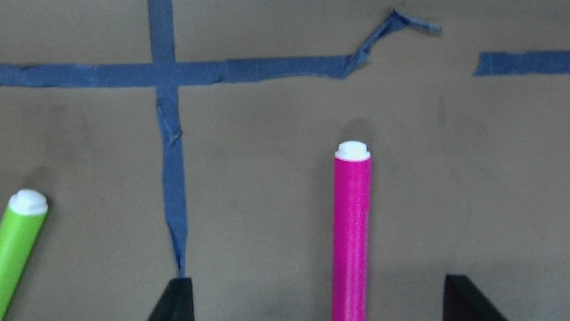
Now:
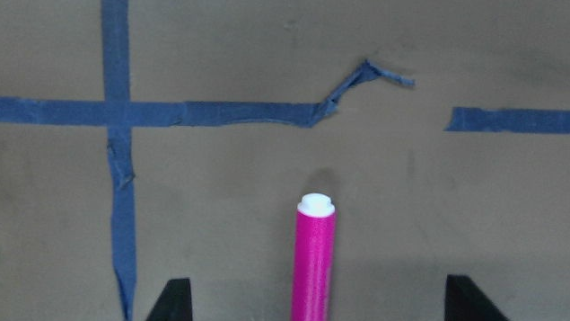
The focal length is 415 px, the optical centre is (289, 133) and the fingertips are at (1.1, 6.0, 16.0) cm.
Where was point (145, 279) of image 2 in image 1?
[196, 230]
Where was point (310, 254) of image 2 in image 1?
[349, 197]
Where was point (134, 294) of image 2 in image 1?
[185, 245]
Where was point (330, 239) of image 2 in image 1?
[367, 183]
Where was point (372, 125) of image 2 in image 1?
[403, 73]
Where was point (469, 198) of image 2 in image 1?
[499, 141]
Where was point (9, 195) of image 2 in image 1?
[69, 156]
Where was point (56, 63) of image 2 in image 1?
[107, 29]
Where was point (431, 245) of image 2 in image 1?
[464, 188]
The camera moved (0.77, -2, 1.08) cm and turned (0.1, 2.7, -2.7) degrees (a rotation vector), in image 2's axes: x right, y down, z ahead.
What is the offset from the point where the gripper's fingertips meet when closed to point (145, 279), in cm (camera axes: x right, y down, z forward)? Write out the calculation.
In image 1: (196, 230)
Lens distortion: small
With the camera's turn undone = (196, 230) rotated by (-0.1, -2.7, 2.7) degrees = (171, 227)
Parallax in y = 227 − 279 = -52 px
Pixels from centre = 227 − 133 = 94 px
Depth = (focal length × move down − pixels from centre × move ahead) / parallax = (415 × (-2) − 94 × 1.08) / (-52) = (-830 − 101.52) / (-52) = -931.52 / (-52) = 17.9 cm
Right of the camera = (x − centre x) × depth / focal length = (145 − 289) × 17.9 / 415 = -6.2 cm
Down from the camera = (y − centre y) × depth / focal length = (279 − 133) × 17.9 / 415 = 6.3 cm
From the fingertips = (right, down, depth) − fingertips = (-6.2, 6.3, 17.9) − (1.1, 6.0, 16.0) = (-7.3, 0.3, 1.9) cm
Between the fingers? no
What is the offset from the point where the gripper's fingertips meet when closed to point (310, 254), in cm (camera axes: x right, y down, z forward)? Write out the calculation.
In image 1: (349, 197)
Lens distortion: small
With the camera's turn undone = (349, 197) rotated by (-0.1, -2.7, 2.7) degrees = (326, 200)
Parallax in y = 200 − 254 = -54 px
Pixels from centre = 200 − 133 = 67 px
Depth = (focal length × move down − pixels from centre × move ahead) / parallax = (415 × (-2) − 67 × 1.08) / (-54) = (-830 − 72.36) / (-54) = -902.36 / (-54) = 16.7 cm
Right of the camera = (x − centre x) × depth / focal length = (310 − 289) × 16.7 / 415 = 0.8 cm
Down from the camera = (y − centre y) × depth / focal length = (254 − 133) × 16.7 / 415 = 4.9 cm
From the fingertips = (right, down, depth) − fingertips = (0.8, 4.9, 16.7) − (1.1, 6.0, 16.0) = (-0.3, -1.1, 0.7) cm
Between the fingers? maybe
